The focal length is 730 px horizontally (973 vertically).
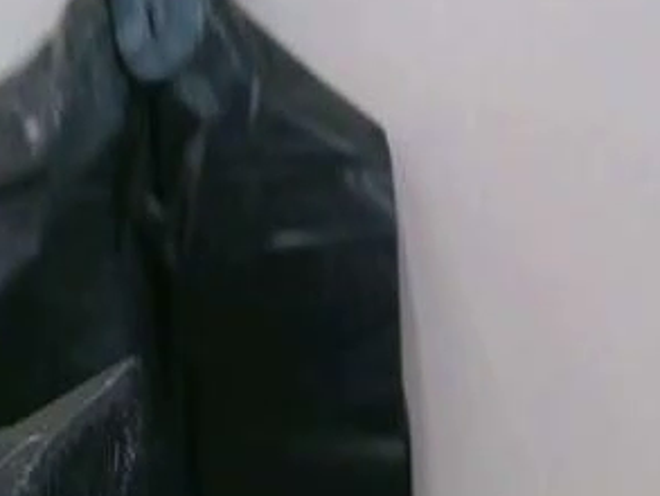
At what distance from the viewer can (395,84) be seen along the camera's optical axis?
51.0 centimetres

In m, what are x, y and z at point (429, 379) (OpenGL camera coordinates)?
(0.068, -0.068, -0.497)

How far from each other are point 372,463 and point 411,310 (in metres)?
0.086

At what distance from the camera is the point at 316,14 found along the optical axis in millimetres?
523

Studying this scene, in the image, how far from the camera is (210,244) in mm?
497

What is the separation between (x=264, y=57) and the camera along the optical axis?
499mm

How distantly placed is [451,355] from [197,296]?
17.3cm

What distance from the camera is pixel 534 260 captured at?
1.593 ft

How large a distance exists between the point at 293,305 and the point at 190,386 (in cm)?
8.1

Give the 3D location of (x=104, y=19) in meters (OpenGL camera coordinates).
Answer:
(-0.145, 0.110, -0.506)

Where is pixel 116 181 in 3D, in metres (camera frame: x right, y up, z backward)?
(-0.141, 0.031, -0.507)

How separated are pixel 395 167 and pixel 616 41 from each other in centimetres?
15.6

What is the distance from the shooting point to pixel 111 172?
50.5 centimetres

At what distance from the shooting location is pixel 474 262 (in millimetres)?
494

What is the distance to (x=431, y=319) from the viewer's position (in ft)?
1.634

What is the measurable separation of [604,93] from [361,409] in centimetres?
22.2

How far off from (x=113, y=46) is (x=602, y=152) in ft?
1.062

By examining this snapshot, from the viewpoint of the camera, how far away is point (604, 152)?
0.480 metres
